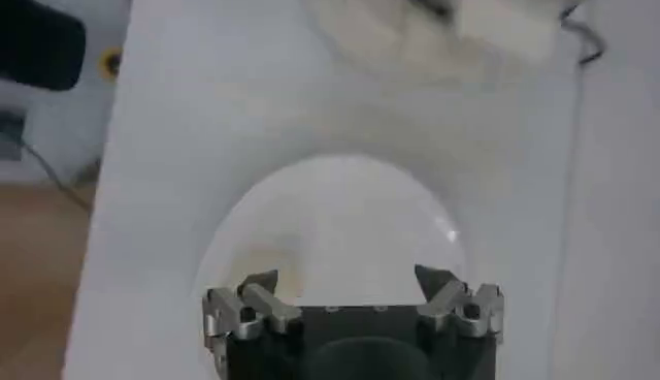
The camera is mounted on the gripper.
From the bare worktop at [156, 155], how far is point [339, 48] (cm)? 23.2 centimeters
What is the direct line distance between point [319, 240] and the white plate at [330, 223] (cm)? 2.2 centimeters
Camera distance of the bare worktop at [156, 155] (cm)? 33.7 centimeters
Estimate how far point [36, 164] lies from point [419, 102] in the physical scene. I need it in cm. 88.9 centimeters
Work out how far the white plate at [330, 223] is from the camera's viewpoint. I need it in cm. 37.9 centimeters
Point [419, 102]: more than 20 centimeters from the lens or not? Yes
